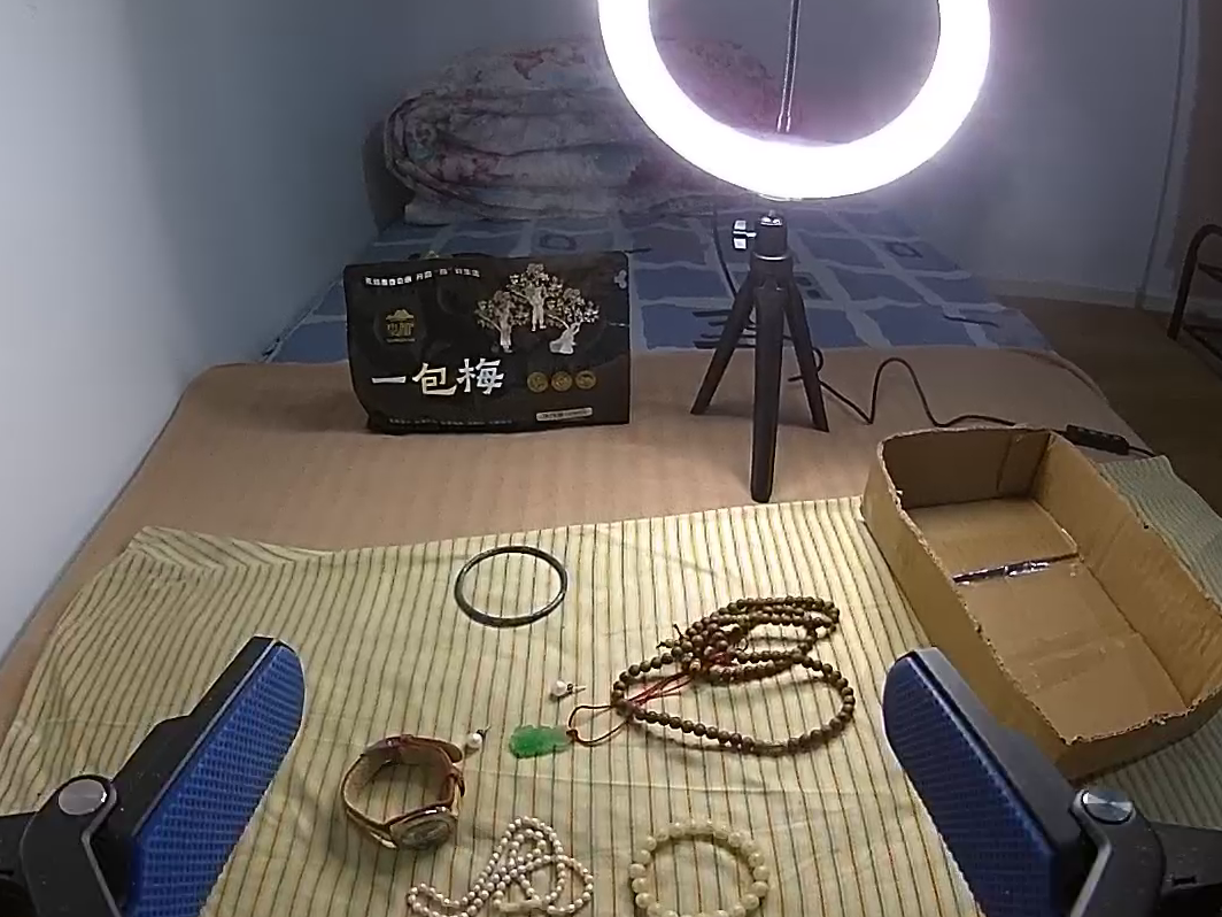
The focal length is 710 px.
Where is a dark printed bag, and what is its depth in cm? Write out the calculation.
Position in the image: (453, 343)
Edges: (348, 344), (628, 339)
Size in the image = sqrt((628 - 348)^2 + (344 - 339)^2) = 280 px
True size ≈ 23.2 cm
Distance = focal length * true size / size in the image = 710 * 23.2 / 280 = 58.8 cm
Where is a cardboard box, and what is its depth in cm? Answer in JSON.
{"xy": [1072, 617], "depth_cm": 37.2}
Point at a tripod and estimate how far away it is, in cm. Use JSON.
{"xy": [771, 301], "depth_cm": 49.3}
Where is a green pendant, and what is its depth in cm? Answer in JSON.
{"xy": [528, 741], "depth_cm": 34.2}
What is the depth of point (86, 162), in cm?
46.1
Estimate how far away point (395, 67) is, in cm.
124.1
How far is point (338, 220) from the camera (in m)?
1.047
